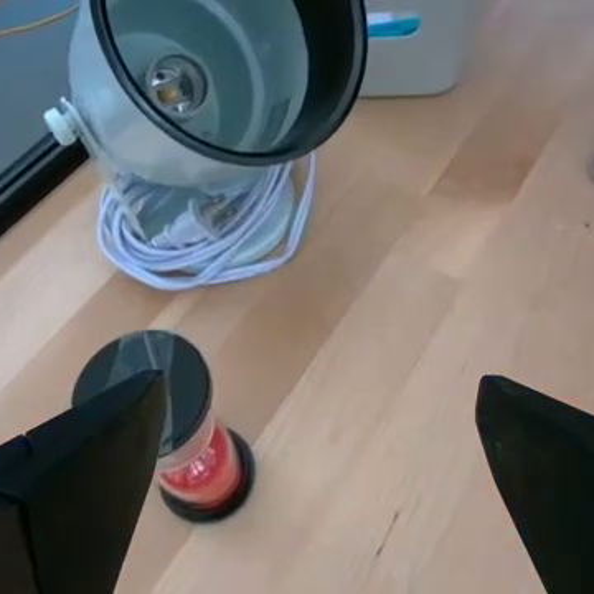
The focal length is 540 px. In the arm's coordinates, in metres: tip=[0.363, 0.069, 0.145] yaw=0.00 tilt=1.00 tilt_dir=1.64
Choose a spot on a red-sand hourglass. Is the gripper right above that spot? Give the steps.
Red-sand hourglass: at (162, 352)
Going straight down, the gripper lands at: (329, 557)
Offset right in the picture ≈ -0.053 m
Offset up in the picture ≈ 0.046 m
Picture right, in the arm's axes = (cos(yaw), sin(yaw)) = (cos(0.00), sin(0.00)) = (1.000, 0.000)
Picture up, in the arm's axes = (-sin(yaw), cos(yaw)) = (0.000, 1.000)
Move = offset right * picture right + offset up * picture up = -0.053 * (1.000, 0.000) + 0.046 * (0.000, 1.000) = (-0.053, 0.046) m
New position = tip + move = (0.363, 0.069) + (-0.053, 0.046) = (0.310, 0.115) m
Distance to move = sqrt((-0.053)^2 + 0.046^2) = 0.070 m
Lined up (within 0.02 m)? 0.070 >= 0.02, so no
